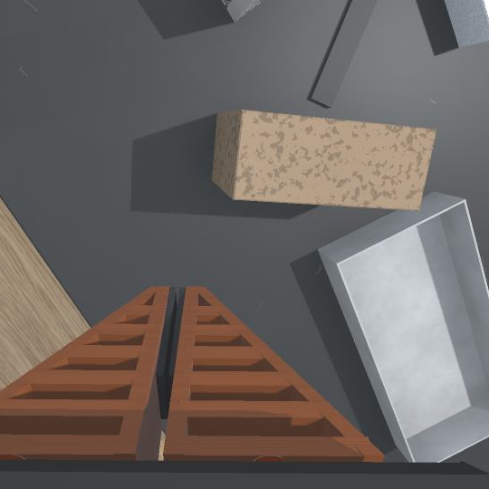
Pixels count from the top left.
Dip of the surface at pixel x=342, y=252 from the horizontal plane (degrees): 90
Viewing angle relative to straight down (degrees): 21
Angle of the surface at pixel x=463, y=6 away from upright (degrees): 0
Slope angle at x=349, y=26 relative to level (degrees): 0
